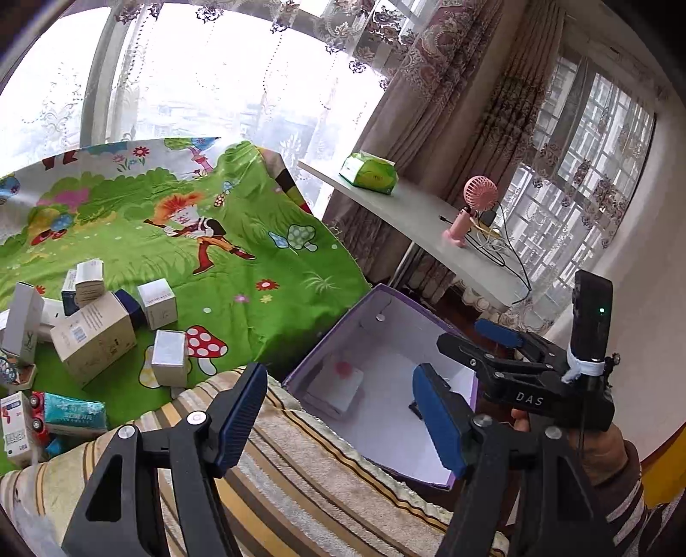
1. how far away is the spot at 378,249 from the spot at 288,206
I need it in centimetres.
About 97.0 cm.
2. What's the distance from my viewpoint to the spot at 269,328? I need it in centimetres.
It's about 32.6 cm away.
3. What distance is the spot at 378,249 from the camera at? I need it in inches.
54.9 in, roughly.
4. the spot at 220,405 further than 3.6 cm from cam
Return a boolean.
true
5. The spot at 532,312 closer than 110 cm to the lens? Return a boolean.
false
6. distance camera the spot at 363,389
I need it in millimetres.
Somewhere near 439 mm.
